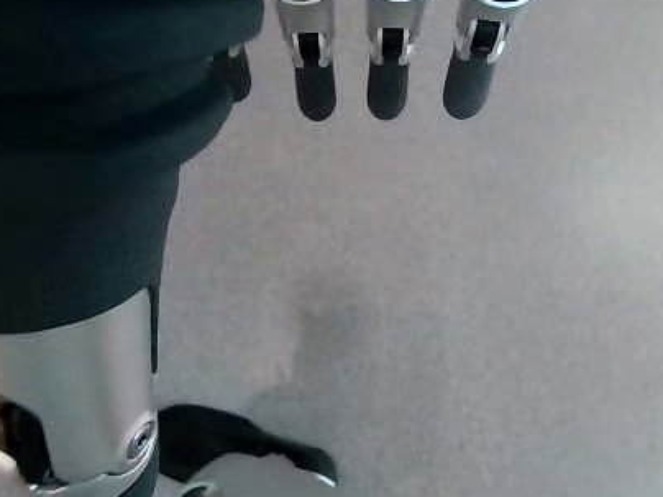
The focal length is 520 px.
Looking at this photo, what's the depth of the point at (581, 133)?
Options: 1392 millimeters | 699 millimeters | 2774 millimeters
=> 699 millimeters
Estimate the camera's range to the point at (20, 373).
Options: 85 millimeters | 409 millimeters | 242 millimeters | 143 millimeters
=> 85 millimeters
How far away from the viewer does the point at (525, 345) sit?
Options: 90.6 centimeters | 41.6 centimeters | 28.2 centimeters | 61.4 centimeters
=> 61.4 centimeters
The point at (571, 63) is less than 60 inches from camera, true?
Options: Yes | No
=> Yes
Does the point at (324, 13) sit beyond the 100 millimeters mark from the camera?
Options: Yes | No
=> Yes
